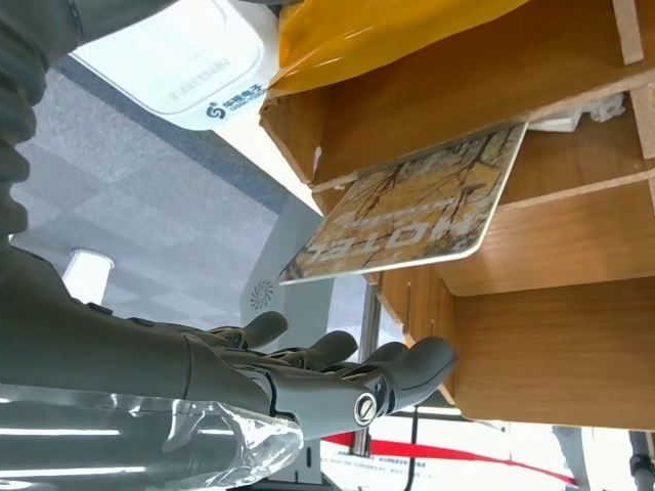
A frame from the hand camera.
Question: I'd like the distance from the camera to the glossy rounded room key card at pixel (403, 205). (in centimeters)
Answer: 11.4 cm

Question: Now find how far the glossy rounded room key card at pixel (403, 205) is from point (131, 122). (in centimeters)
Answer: 164.7 cm

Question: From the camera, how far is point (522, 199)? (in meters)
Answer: 0.133 m

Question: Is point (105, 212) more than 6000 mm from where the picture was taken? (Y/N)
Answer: N

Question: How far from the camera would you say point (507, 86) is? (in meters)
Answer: 0.123 m

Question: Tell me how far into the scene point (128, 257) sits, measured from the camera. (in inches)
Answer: 107.9 in

